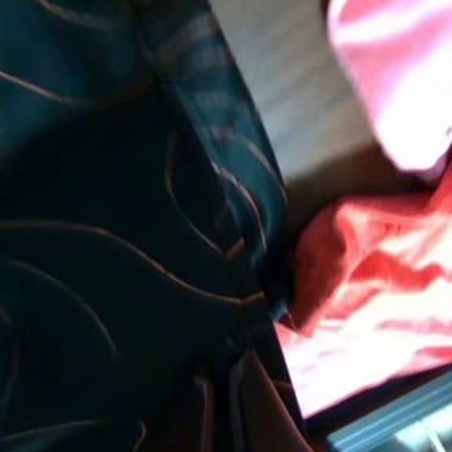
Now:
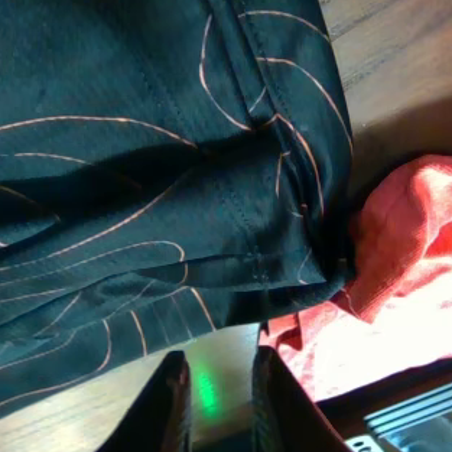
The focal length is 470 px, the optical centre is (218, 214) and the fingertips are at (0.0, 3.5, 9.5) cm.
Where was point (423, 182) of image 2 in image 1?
[344, 220]
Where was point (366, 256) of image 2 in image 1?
[302, 282]
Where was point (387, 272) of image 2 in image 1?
[319, 294]
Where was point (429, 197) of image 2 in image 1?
[351, 231]
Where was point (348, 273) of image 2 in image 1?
[288, 297]
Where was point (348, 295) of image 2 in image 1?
[290, 315]
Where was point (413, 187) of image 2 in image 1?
[335, 225]
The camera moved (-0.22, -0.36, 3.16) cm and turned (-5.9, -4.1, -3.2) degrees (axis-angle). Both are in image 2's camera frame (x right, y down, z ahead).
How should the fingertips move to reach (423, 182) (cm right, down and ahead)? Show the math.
Same point in image 1: (344, 220)
Lens distortion: small
With the camera's turn undone = (344, 220) rotated by (5.9, 4.1, 3.2) degrees = (382, 179)
Shift in x = 382 − 423 = -41 px
Pixels from centre = 382 − 218 = 164 px
Depth = (focal length × move right − pixels from centre × move ahead) / shift = (470 × (-0.22) − 164 × 3.16) / (-41) = (-103.4 − 518.24) / (-41) = -621.64 / (-41) = 15.2 cm
Right of the camera = (x − centre x) × depth / focal length = (423 − 218) × 15.2 / 470 = 6.6 cm
Down from the camera = (y − centre y) × depth / focal length = (182 − 214) × 15.2 / 470 = -1.0 cm
Offset = (right, down, depth) − fingertips = (6.6, -1.0, 15.2) − (0.0, 3.5, 9.5) = (6.6, -4.5, 5.7) cm
Would the fingertips close on that exact spot? no
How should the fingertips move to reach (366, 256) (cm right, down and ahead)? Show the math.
Same point in image 1: (302, 282)
Lens distortion: small
With the camera's turn undone = (302, 282) rotated by (5.9, 4.1, 3.2) degrees = (334, 239)
Shift in x = 334 − 366 = -32 px
Pixels from centre = 334 − 218 = 116 px
Depth = (focal length × move right − pixels from centre × move ahead) / shift = (470 × (-0.22) − 116 × 3.16) / (-32) = (-103.4 − 366.56) / (-32) = -469.96 / (-32) = 14.7 cm
Right of the camera = (x − centre x) × depth / focal length = (366 − 218) × 14.7 / 470 = 4.6 cm
Down from the camera = (y − centre y) × depth / focal length = (256 − 214) × 14.7 / 470 = 1.3 cm
Offset = (right, down, depth) − fingertips = (4.6, 1.3, 14.7) − (0.0, 3.5, 9.5) = (4.6, -2.2, 5.2) cm
Would the fingertips close on that exact spot? no
